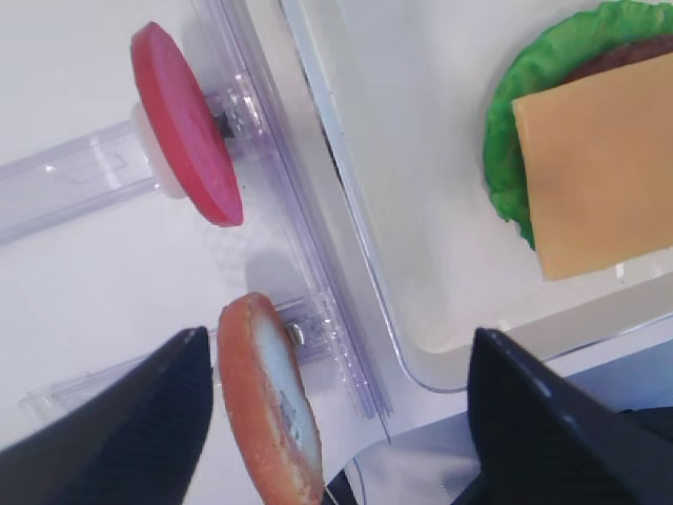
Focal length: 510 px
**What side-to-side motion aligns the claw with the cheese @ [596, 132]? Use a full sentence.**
With respect to the gripper tips, the lateral displacement of the cheese @ [596, 132] is 0.106 meters to the right.

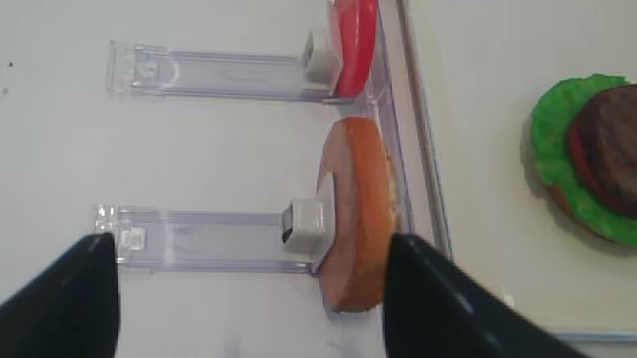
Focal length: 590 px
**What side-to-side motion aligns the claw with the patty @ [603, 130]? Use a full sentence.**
With respect to the gripper tips, the lateral displacement of the patty @ [603, 130] is 0.208 meters to the right.

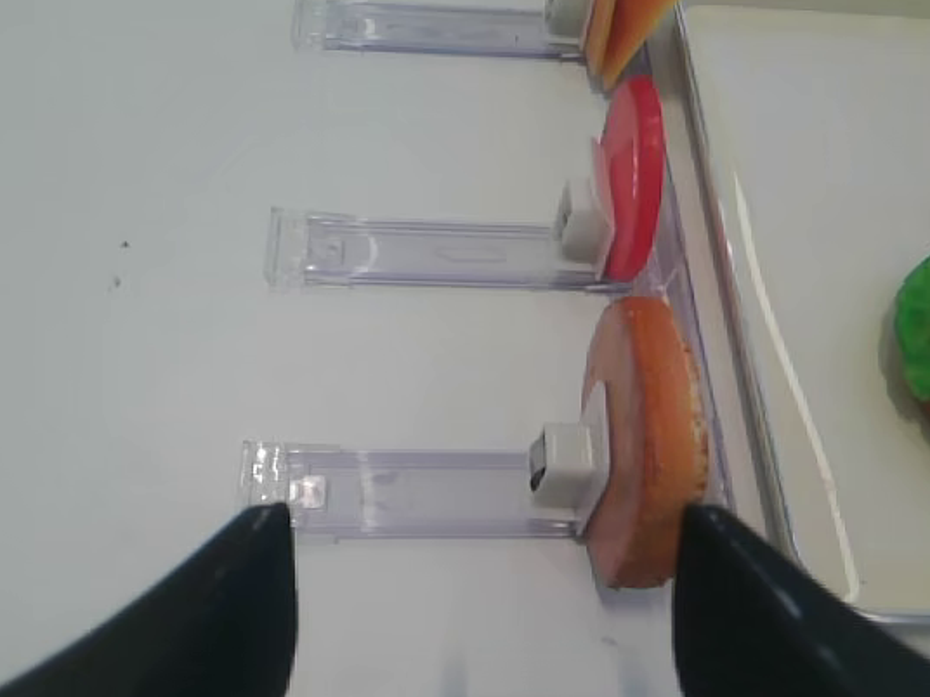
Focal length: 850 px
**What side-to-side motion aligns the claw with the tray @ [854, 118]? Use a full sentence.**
With respect to the gripper tips, the lateral displacement of the tray @ [854, 118] is 0.199 meters to the right.

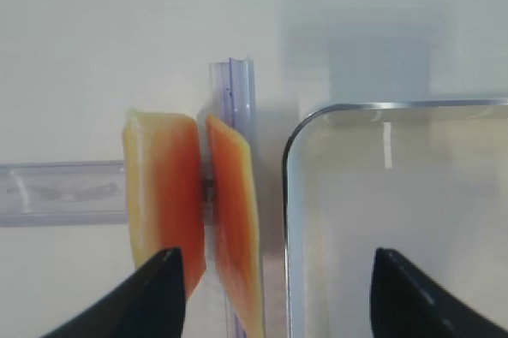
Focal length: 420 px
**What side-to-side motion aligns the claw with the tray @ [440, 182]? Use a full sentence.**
With respect to the gripper tips, the lateral displacement of the tray @ [440, 182] is 0.089 meters to the right.

